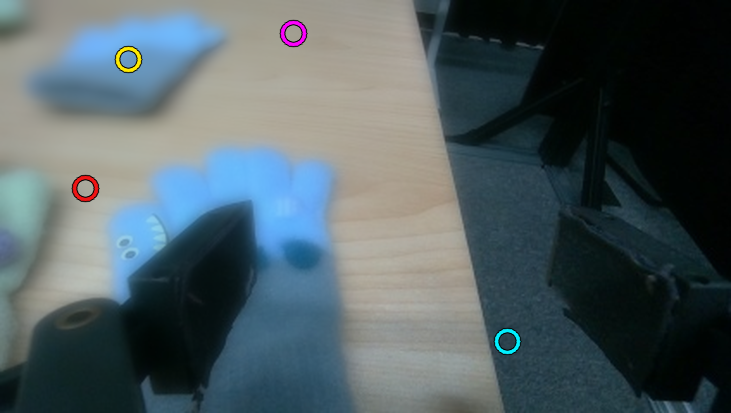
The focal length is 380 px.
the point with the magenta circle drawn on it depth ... 30.3 cm
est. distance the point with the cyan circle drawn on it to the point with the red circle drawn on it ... 81.2 cm
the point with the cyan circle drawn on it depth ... 78.7 cm
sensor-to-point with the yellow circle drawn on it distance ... 21.0 cm
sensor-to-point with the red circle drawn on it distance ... 15.8 cm
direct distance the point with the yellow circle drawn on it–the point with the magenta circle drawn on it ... 13.3 cm
